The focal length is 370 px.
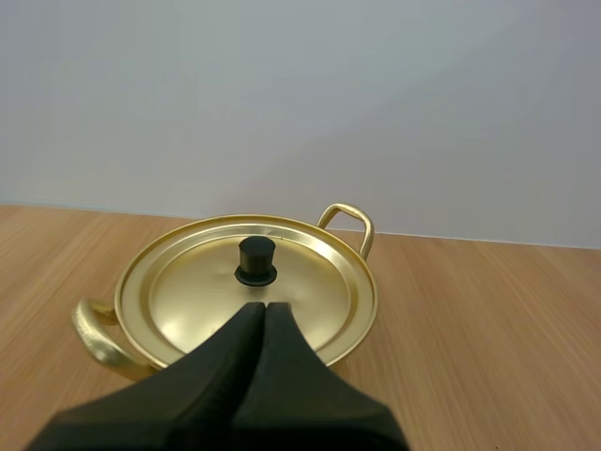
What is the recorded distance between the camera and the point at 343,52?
1.137ft

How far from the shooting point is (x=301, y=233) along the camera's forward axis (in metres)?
0.29

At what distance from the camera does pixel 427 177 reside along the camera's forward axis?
16.42 inches

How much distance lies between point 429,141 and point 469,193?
0.09m

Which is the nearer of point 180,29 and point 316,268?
point 316,268

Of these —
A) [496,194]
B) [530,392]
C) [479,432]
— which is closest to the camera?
[479,432]

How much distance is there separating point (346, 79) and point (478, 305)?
25.6 cm

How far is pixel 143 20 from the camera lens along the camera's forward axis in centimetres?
32.9

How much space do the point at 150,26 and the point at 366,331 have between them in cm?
32.5

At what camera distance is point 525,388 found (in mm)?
273

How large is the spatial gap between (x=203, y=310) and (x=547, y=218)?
435 mm

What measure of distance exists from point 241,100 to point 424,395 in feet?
1.02

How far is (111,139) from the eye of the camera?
389mm

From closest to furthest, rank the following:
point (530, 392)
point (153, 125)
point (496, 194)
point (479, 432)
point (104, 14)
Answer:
point (479, 432) → point (530, 392) → point (104, 14) → point (153, 125) → point (496, 194)

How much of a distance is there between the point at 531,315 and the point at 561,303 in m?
0.05

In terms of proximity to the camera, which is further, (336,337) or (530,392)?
(530,392)

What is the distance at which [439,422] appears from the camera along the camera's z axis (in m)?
0.24

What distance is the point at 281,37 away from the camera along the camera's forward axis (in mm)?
338

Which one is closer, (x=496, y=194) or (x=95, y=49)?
(x=95, y=49)

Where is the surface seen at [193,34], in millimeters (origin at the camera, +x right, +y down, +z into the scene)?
(-105, -176, 336)

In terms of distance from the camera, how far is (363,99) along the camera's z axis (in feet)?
1.22

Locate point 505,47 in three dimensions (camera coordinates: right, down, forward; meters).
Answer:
(0.191, -0.170, 0.347)

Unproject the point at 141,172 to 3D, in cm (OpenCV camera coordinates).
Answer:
(-18.7, -5.9, 41.0)
